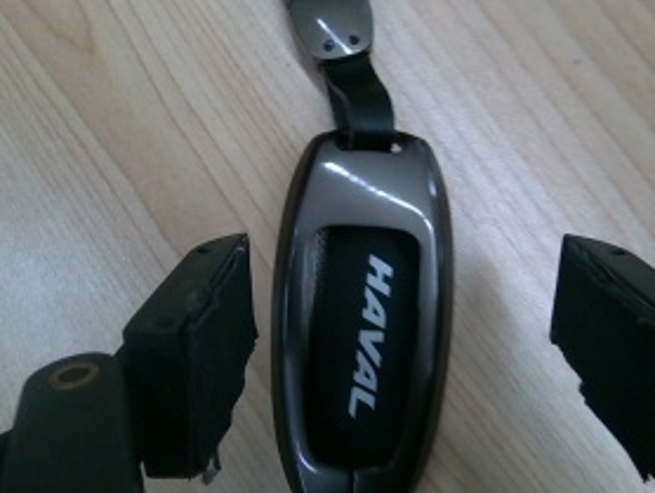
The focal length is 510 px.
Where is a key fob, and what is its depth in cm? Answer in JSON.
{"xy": [361, 270], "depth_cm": 11.8}
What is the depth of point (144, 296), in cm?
13.3
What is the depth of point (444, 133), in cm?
13.5
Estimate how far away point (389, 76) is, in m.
0.137
